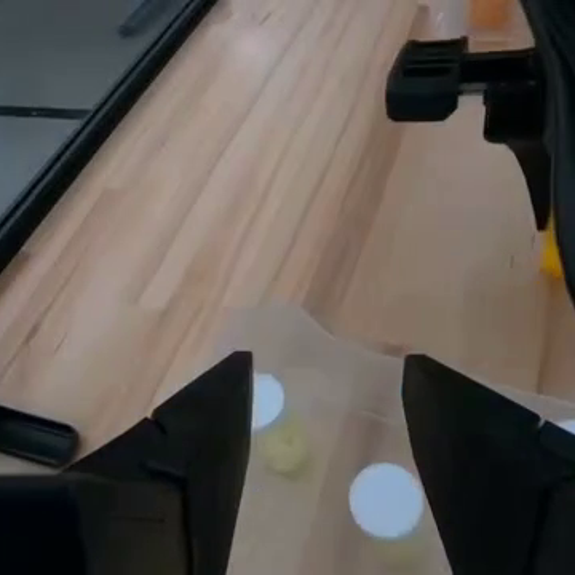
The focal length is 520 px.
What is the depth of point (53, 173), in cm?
43.3
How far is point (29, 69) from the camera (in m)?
2.495
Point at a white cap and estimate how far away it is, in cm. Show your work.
Location: (385, 492)
Endpoints: (386, 463), (386, 537)
Span in pixels = 537 − 463 = 74 px
Physical span ≈ 2.4 cm
Distance = focal length × physical span / span in pixels = 520 × 2.4 / 74 = 16.9 cm
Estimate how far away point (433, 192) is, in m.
0.353
